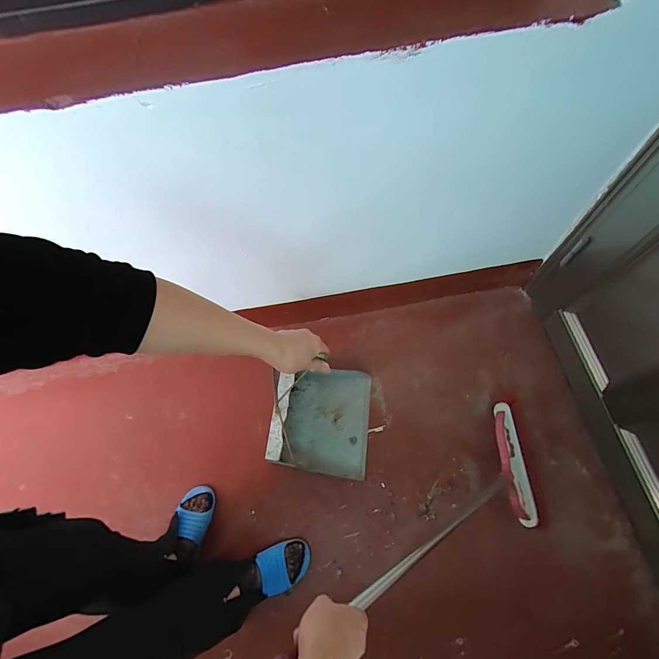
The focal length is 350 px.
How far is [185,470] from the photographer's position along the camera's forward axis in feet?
3.196

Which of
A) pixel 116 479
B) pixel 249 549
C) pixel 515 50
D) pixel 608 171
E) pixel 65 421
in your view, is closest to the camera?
pixel 515 50

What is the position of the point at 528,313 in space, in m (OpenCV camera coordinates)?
(0.648, -0.052, 1.132)

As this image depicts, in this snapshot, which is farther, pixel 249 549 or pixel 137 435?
pixel 137 435

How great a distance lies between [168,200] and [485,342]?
94.2 cm

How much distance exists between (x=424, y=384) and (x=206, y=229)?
72.6 cm

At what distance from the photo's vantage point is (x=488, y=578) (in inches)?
33.22

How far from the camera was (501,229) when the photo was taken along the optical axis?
0.870 metres

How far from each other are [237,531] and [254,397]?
352mm

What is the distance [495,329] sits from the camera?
110.3 cm

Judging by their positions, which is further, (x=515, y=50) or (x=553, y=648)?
(x=553, y=648)

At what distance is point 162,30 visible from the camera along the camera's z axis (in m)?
0.520

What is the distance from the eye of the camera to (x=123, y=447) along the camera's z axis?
1.018 metres

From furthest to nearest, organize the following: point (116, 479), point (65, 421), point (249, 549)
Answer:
point (65, 421), point (116, 479), point (249, 549)

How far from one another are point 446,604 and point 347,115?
1.066 metres

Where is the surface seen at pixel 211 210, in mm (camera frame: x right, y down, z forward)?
(-227, -230, 672)

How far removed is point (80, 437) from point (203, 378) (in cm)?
40.3

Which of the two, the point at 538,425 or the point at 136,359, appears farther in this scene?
the point at 136,359

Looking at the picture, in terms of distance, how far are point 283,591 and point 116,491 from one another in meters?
0.524

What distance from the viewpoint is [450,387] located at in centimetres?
102.5

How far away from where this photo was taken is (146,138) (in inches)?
20.70

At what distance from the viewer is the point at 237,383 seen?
3.510 ft

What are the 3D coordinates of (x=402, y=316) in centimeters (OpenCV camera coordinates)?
(24.1, -4.2, 115.4)
